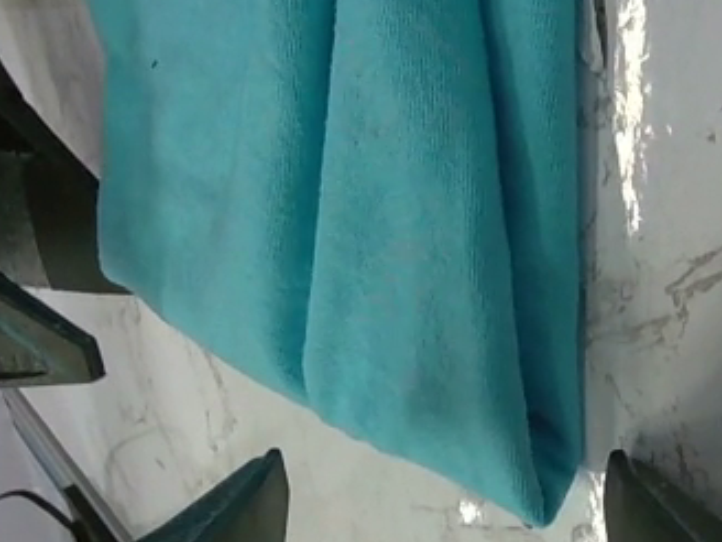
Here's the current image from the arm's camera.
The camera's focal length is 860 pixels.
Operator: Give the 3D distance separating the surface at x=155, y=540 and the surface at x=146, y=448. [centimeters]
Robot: 36.1 centimeters
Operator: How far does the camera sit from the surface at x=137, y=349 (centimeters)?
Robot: 39.1 centimeters
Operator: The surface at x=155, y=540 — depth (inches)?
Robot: 4.2 inches
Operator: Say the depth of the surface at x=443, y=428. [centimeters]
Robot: 15.1 centimeters
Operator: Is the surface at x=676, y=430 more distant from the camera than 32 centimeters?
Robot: nope
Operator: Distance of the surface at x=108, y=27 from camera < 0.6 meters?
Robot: yep
